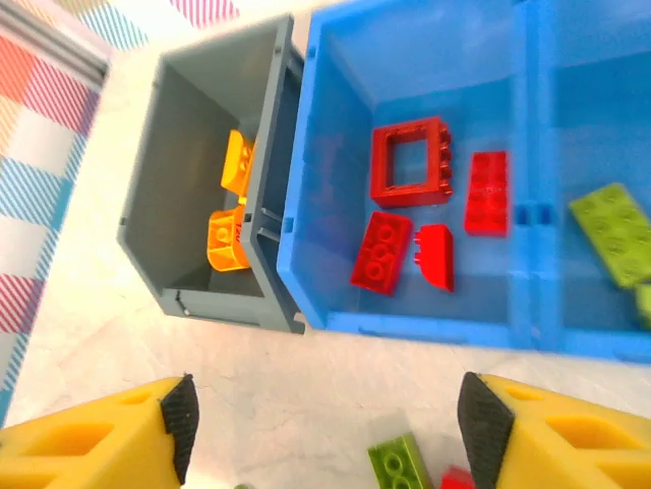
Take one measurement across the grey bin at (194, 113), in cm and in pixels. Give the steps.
True size ≈ 25.4 cm
Opposite edges: (208, 38), (210, 318)
Apparent size = √((210 − 208)² + (318 − 38)²) = 280 px
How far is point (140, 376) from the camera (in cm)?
45.9
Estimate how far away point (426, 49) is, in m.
0.309
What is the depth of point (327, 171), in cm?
30.6
